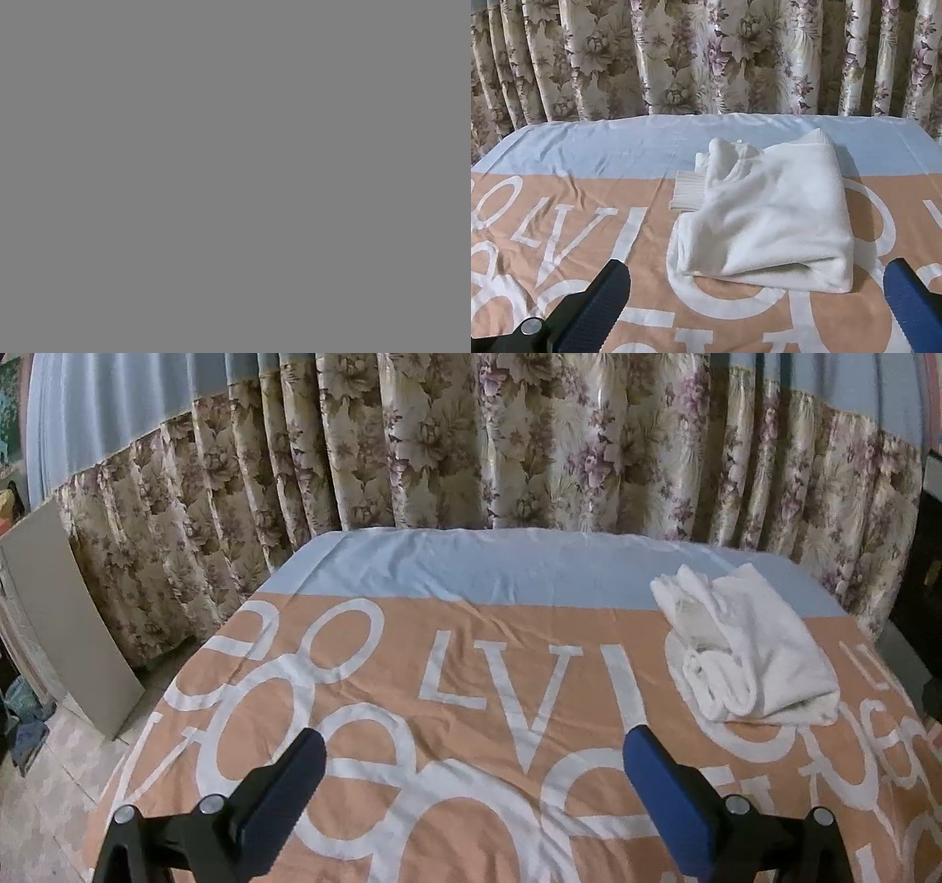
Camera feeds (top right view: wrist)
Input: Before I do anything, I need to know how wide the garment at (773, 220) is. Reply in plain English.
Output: The garment at (773, 220) has a width of 18.9 cm.
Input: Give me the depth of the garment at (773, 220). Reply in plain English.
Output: In camera coordinates, the garment at (773, 220) has a depth of 32.0 cm.
